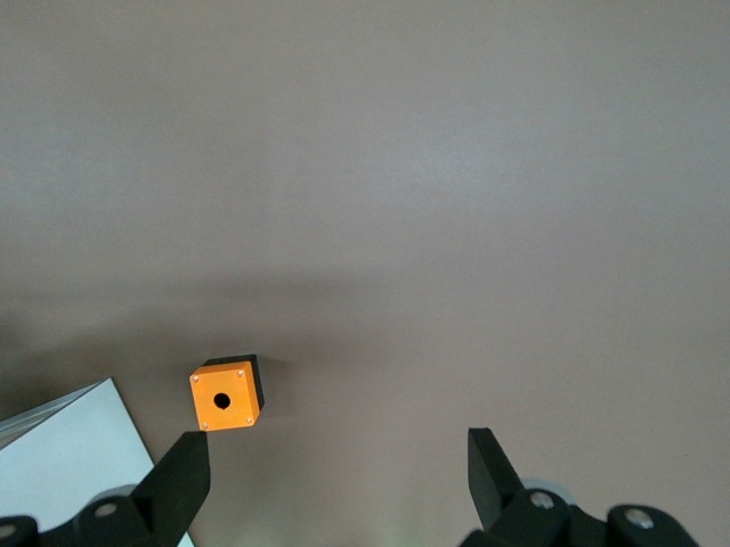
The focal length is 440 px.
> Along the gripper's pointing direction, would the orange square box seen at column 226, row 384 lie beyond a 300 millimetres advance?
Yes.
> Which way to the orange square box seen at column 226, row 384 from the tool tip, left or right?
Left.
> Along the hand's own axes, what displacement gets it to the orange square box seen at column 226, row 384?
Left 165 millimetres, down 124 millimetres, forward 385 millimetres.
